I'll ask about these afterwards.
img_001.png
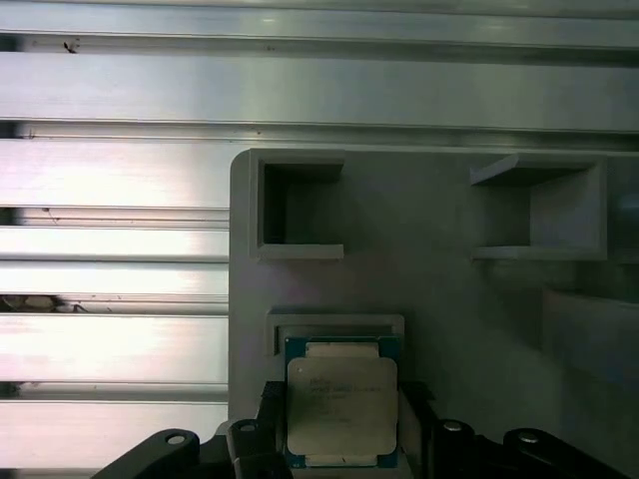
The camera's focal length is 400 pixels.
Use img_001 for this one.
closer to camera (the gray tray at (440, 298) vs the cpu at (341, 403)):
The cpu.
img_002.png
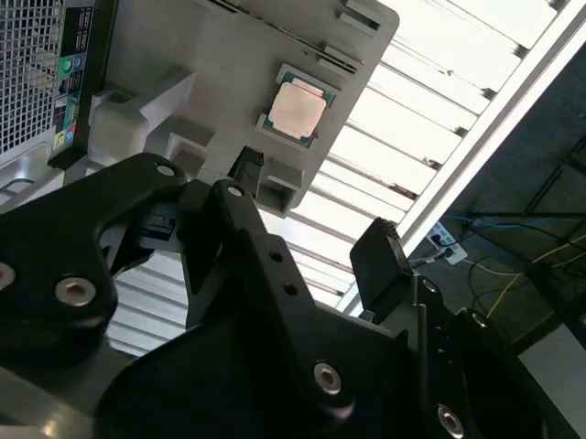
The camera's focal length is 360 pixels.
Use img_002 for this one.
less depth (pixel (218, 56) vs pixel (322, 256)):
Pixel (218, 56).
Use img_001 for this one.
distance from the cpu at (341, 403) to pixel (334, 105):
12.8 cm.
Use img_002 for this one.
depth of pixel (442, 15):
29.5 cm.
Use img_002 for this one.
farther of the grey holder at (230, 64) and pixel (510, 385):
The grey holder at (230, 64).
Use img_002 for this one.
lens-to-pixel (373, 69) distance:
31.2 cm.
